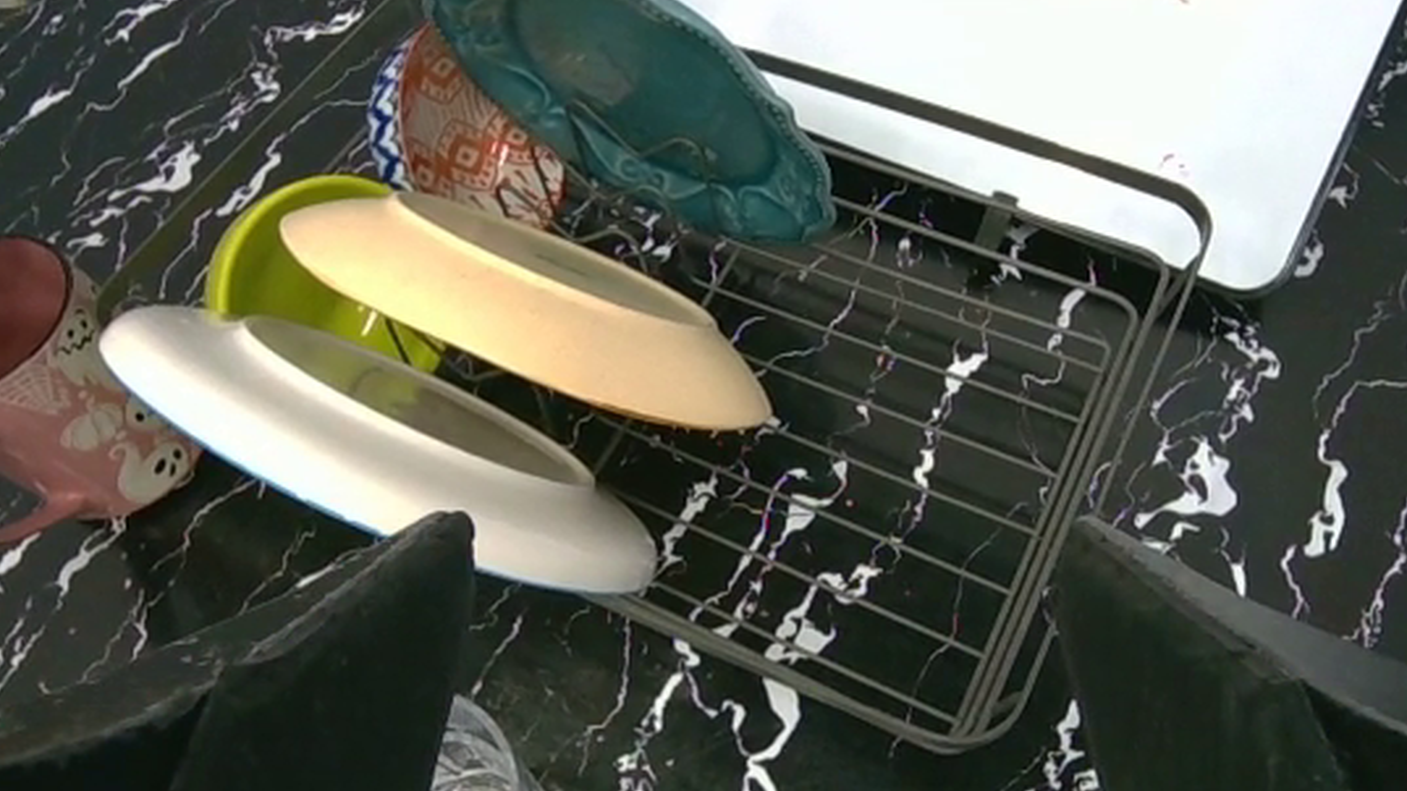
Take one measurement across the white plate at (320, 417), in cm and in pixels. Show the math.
Real span ~ 18.5 cm
Opposite edges: (105, 327), (654, 563)
Span in pixels = sqrt((654 - 105)**2 + (563 - 327)**2) = 598 px
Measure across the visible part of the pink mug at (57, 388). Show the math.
Real span ~ 12.1 cm
Opposite edges: (57, 252), (57, 519)
Span in pixels = 519 - 252 = 267 px
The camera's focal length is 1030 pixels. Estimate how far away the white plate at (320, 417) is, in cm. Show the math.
Distance = focal length * real span / span in pixels = 1030 * 18.5 / 598 = 31.9 cm
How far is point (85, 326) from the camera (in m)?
0.423
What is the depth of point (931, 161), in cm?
53.3
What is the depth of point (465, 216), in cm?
40.6
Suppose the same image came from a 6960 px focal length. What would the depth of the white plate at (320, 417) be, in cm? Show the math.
Distance = focal length * real span / span in pixels = 6960 * 18.5 / 598 = 215.3 cm
